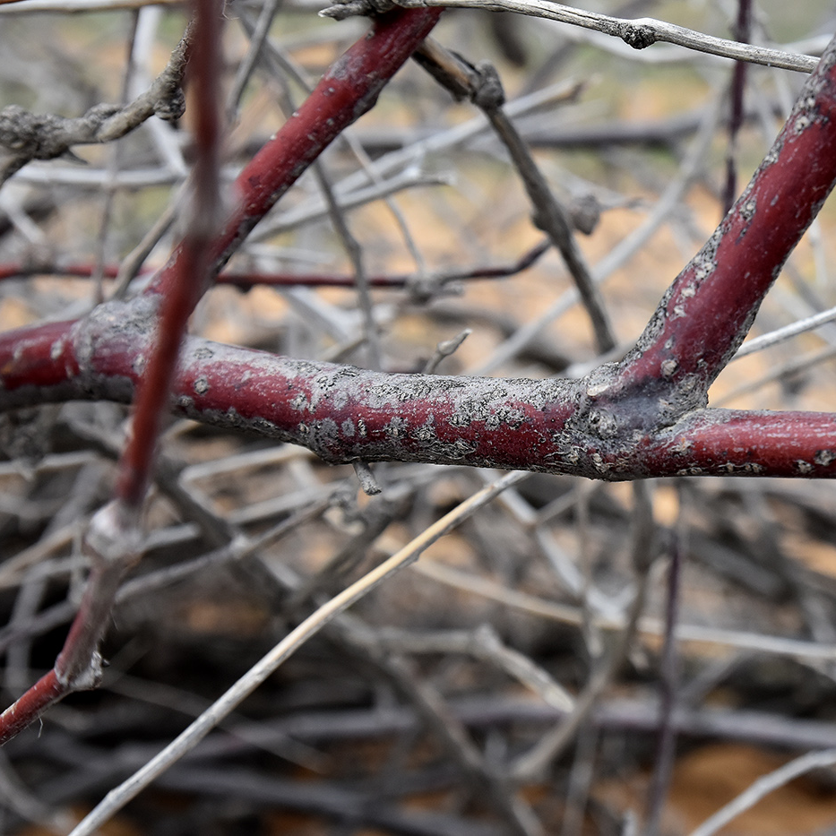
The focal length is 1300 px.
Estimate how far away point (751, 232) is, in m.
0.207
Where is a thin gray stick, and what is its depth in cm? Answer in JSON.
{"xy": [282, 655], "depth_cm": 24.6}
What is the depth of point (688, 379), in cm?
21.2
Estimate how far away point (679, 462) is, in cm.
21.1
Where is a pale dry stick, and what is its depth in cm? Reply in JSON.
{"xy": [704, 634], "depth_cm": 37.5}
